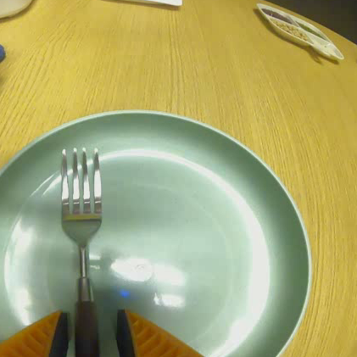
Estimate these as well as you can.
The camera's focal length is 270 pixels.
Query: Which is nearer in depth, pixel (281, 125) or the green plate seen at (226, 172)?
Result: The green plate seen at (226, 172).
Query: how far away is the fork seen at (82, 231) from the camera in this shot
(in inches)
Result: 5.6 inches.
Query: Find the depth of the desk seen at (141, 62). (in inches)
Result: 9.5 inches.
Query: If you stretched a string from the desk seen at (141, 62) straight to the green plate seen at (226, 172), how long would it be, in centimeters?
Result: 15.0 centimeters.
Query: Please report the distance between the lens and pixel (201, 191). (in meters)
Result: 0.177 meters.
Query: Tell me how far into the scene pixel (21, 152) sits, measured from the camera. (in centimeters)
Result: 13.4 centimeters.
